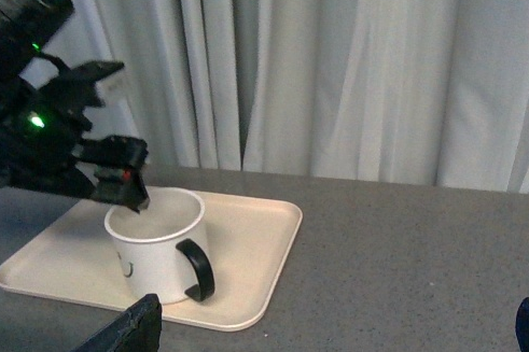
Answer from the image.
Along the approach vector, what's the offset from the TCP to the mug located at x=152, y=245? 24.0 centimeters.
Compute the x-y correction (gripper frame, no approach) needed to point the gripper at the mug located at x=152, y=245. Left by 14.4 centimeters, down by 14.7 centimeters.
